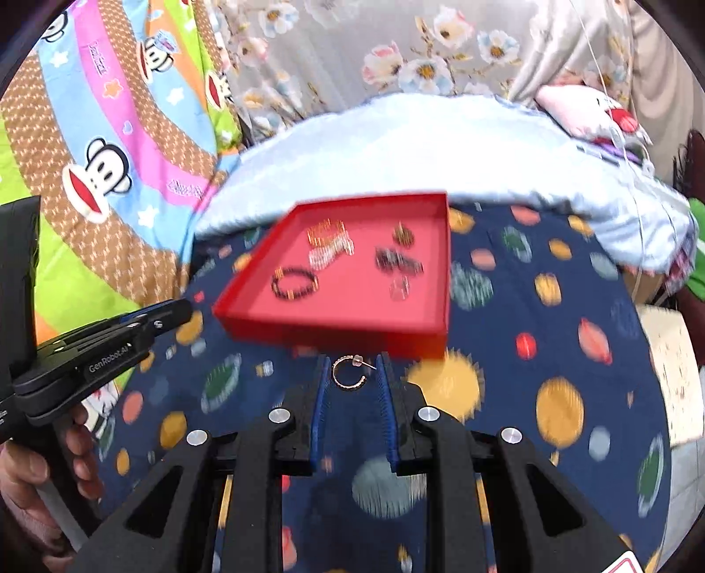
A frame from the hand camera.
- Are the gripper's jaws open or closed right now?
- Partly open, with a gap between them
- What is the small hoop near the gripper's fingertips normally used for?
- It looks like an earring, which is worn on the ear as jewellery.
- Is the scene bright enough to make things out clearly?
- Yes, the scene is brightly and evenly lit, so the main objects are easy to make out.
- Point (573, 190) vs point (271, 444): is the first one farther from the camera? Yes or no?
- Yes
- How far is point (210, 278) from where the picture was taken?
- 0.424 meters
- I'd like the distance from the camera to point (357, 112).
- 0.923 meters
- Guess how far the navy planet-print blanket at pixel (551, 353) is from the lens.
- 0.200 meters
